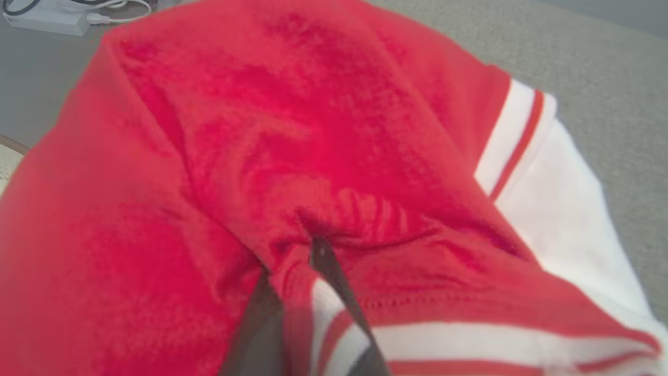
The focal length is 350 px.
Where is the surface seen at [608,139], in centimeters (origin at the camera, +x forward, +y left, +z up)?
(19.6, -14.6, 2.6)

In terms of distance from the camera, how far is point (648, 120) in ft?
0.679

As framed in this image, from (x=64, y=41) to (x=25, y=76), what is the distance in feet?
0.384

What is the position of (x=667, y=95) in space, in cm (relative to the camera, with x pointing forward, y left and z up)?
(22.1, -20.2, 5.6)

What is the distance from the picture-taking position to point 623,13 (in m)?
0.423

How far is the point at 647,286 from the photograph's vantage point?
15.4 cm

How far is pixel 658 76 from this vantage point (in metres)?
0.232

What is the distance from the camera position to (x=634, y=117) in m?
0.207

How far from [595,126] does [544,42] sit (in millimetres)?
73

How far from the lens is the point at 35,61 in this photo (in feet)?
2.422

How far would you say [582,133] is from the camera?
7.75 inches

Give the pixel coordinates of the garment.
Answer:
[294, 130]

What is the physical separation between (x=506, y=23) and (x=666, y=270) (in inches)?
6.93

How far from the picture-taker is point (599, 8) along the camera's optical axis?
1.408 ft

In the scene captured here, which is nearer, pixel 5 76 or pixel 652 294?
pixel 652 294

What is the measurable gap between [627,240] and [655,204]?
0.031 m
